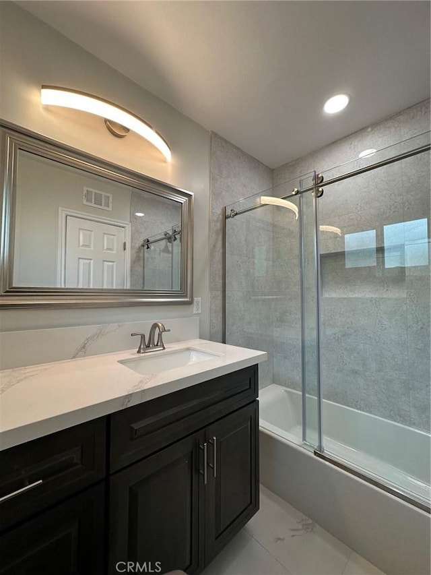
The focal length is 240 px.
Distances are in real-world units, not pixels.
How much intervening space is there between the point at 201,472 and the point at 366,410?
145cm

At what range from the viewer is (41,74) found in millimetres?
1104

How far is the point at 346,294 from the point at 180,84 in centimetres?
182

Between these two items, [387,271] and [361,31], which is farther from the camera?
[387,271]

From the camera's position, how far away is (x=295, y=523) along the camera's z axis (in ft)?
4.25

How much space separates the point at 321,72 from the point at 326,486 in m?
2.26

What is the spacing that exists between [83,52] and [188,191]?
84cm

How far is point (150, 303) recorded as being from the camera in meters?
1.42

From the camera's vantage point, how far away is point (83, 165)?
47.1 inches

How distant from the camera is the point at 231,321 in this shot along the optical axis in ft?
6.27

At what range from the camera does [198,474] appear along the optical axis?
923 millimetres

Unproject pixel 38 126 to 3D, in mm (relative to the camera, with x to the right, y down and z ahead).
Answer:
(-792, -719, 1075)

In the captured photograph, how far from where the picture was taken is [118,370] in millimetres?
962

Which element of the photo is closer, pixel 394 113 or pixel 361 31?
pixel 361 31

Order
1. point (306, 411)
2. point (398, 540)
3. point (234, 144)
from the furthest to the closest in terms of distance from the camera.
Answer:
point (234, 144) > point (306, 411) > point (398, 540)

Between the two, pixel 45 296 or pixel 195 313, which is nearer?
pixel 45 296

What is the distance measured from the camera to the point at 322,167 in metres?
2.05

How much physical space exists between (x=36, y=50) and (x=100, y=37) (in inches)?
12.0

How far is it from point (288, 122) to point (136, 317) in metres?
1.73

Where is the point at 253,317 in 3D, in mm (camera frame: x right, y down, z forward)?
(325, 253, 2057)

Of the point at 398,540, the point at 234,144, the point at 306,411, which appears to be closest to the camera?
the point at 398,540

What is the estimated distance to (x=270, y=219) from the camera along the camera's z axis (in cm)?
201

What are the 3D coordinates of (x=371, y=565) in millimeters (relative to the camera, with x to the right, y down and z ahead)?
(711, 1266, 1099)
